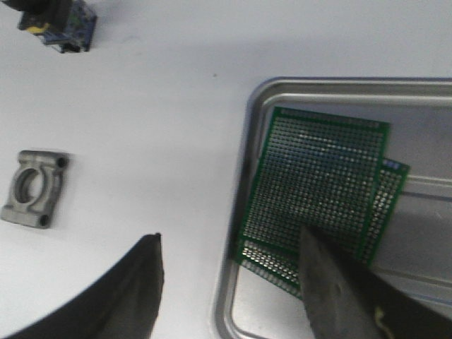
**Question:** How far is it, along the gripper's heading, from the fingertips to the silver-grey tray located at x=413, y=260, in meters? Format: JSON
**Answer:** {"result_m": 0.035}

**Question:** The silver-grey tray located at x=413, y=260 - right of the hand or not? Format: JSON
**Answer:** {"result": true}

